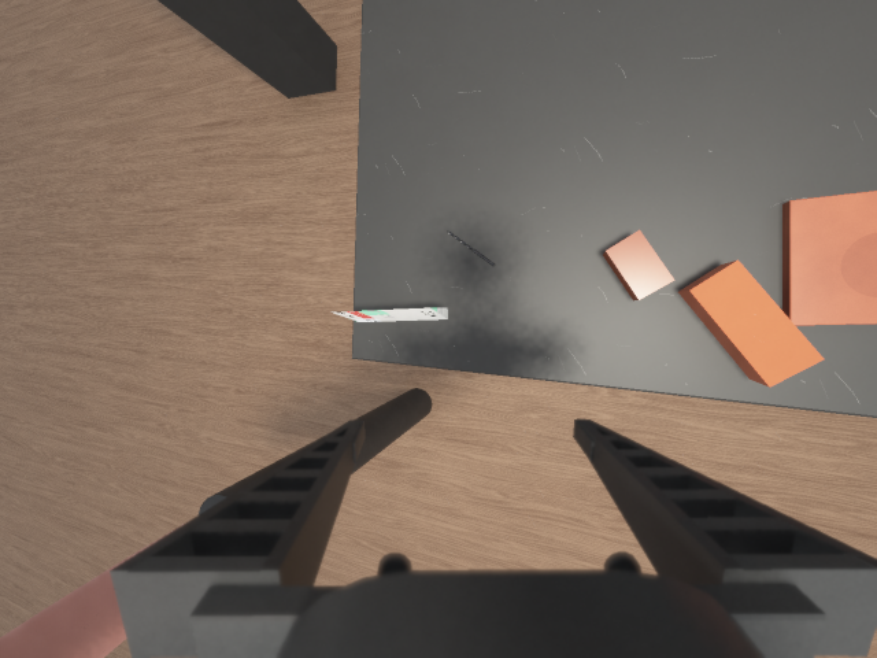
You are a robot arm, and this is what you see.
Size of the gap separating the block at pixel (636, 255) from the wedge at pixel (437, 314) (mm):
148
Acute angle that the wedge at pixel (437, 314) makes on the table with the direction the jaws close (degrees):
2
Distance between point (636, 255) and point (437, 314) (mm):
172
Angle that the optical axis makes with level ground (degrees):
70
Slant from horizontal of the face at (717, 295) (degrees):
0
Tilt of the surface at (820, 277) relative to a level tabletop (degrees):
0
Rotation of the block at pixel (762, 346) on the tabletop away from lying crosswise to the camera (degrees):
54
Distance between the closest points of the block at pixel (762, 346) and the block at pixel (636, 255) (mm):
12
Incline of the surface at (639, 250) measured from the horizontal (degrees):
0
